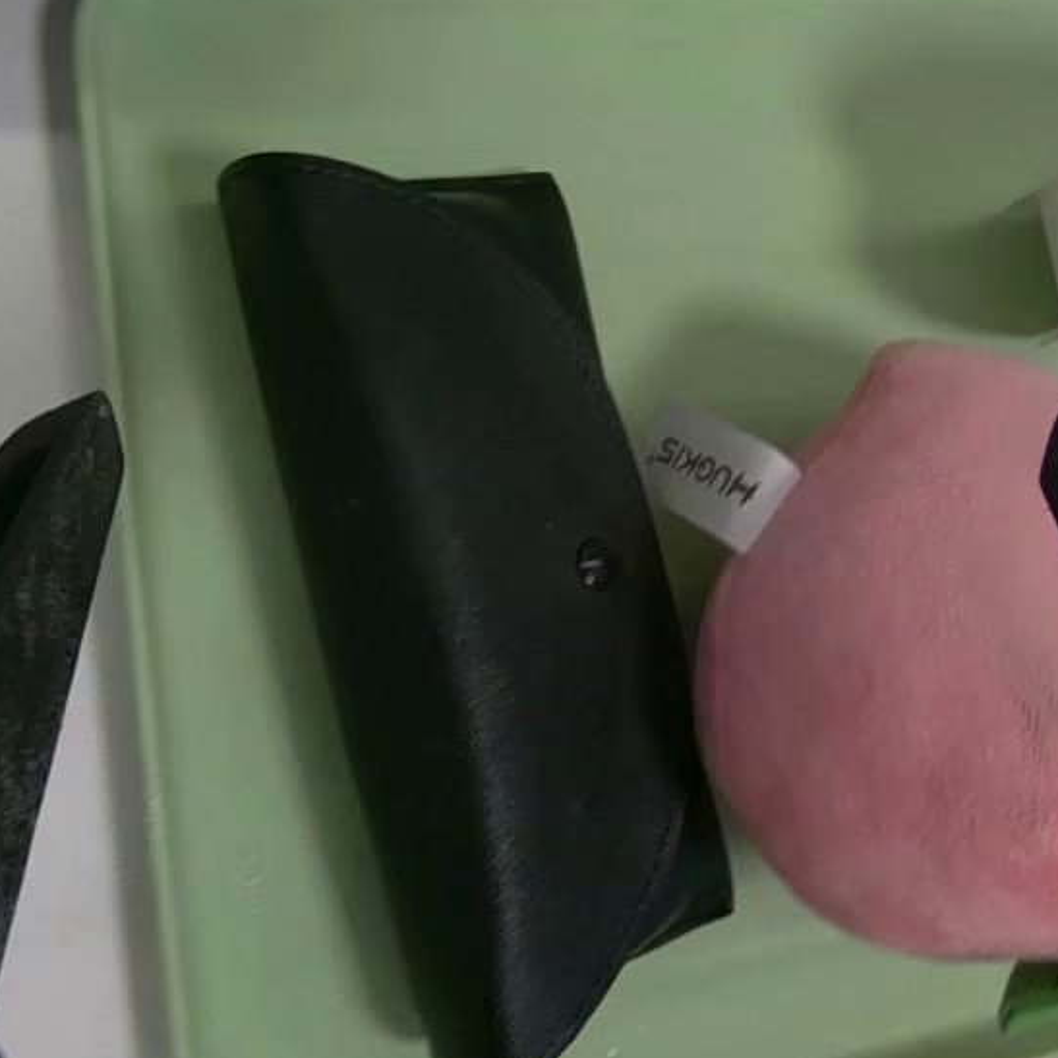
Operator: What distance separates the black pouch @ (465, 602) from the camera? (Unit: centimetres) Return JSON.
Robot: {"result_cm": 22.3}
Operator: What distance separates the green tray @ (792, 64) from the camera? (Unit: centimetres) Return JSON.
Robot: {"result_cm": 29.6}
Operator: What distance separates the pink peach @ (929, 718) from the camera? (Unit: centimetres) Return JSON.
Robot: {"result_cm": 20.3}
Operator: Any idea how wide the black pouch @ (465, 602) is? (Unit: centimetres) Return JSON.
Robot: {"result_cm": 6.7}
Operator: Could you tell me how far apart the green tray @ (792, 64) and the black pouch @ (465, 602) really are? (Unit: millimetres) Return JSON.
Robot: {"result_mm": 160}
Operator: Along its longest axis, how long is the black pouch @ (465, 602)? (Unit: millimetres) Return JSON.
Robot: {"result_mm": 156}
